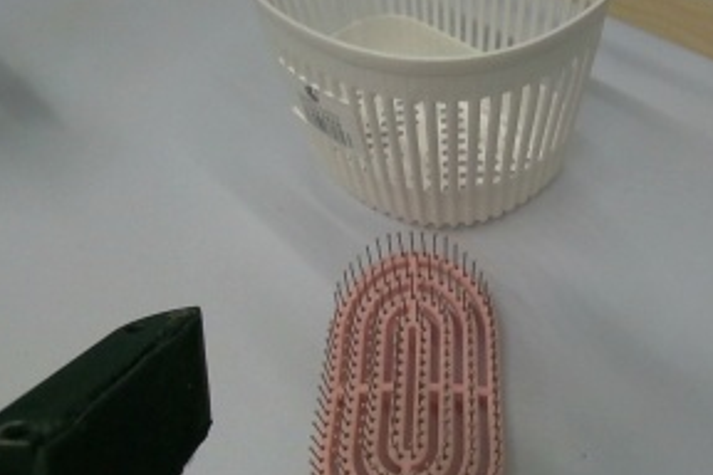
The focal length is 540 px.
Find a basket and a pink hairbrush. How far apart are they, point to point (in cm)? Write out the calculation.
Basket: pixel (439, 70), depth ≈ 18.3 cm
Pink hairbrush: pixel (407, 463), depth ≈ 19.4 cm
Difference across the image ≈ 13.8 cm
Depth difference = 19.4 − 18.3 = 1.1 cm
Distance = √(difference across the image² + depth difference²) = √(13.8² + 1.1²) = 13.8 cm
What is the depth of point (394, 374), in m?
0.215
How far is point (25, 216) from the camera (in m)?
0.296
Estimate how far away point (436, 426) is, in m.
0.206
